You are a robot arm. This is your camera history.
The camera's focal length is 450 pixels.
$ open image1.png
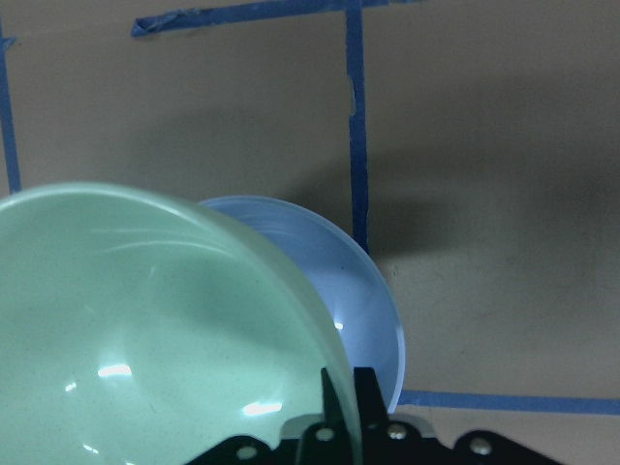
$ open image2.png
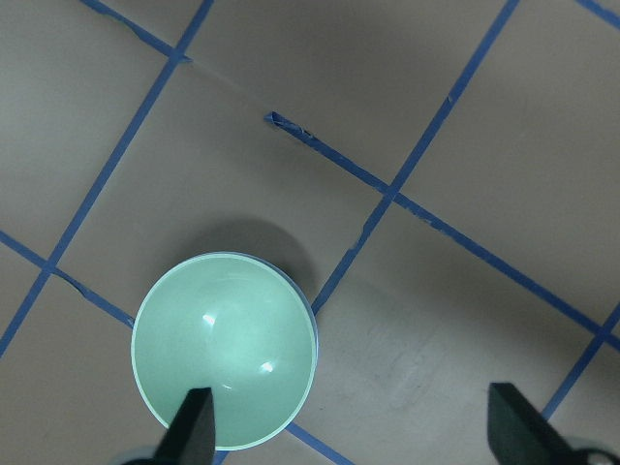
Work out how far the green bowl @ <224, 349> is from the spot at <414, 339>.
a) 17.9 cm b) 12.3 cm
a) 17.9 cm
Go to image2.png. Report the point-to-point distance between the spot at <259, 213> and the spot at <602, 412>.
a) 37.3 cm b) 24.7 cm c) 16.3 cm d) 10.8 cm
a) 37.3 cm
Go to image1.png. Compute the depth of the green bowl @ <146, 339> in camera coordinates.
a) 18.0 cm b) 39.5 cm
a) 18.0 cm
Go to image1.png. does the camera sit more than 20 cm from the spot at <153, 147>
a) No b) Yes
b) Yes
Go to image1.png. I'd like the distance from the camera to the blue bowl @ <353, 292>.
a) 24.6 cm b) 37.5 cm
a) 24.6 cm
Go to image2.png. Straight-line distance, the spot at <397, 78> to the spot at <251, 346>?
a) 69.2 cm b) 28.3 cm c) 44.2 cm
b) 28.3 cm
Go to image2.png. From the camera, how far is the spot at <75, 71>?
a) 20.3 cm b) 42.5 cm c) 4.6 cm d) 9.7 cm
b) 42.5 cm
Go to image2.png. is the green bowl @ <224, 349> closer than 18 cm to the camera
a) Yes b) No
b) No
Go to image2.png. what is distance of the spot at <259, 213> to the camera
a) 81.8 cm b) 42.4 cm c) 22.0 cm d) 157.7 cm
b) 42.4 cm
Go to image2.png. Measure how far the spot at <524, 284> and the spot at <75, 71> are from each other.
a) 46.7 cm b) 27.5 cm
a) 46.7 cm
